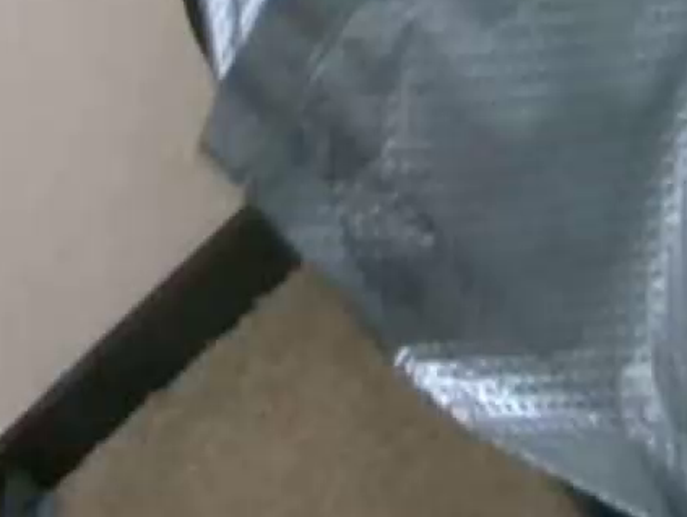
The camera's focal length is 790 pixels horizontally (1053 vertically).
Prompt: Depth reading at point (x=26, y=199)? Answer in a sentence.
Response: I'd estimate 0.438 m.

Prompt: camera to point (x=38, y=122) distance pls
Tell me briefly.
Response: Roughly 0.421 m.

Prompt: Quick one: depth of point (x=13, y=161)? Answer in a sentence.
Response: It's 0.424 m away.

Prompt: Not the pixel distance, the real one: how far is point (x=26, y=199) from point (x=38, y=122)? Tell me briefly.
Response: 0.038 m

